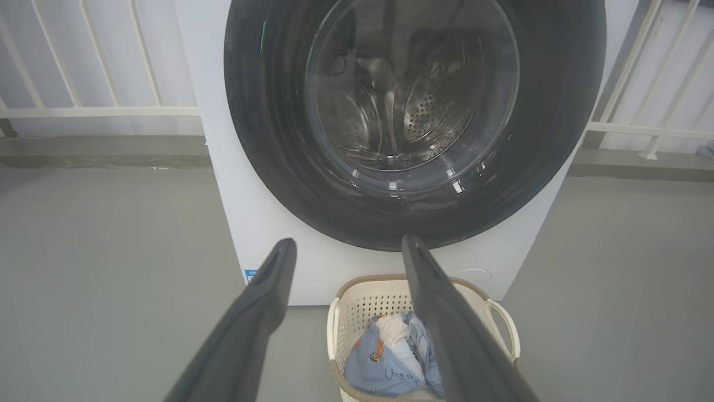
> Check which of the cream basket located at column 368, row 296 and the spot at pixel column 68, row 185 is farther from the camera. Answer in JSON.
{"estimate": "spot at pixel column 68, row 185"}
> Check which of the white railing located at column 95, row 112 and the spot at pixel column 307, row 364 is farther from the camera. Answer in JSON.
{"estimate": "white railing located at column 95, row 112"}
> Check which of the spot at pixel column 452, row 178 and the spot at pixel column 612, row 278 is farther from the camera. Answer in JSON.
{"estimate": "spot at pixel column 612, row 278"}
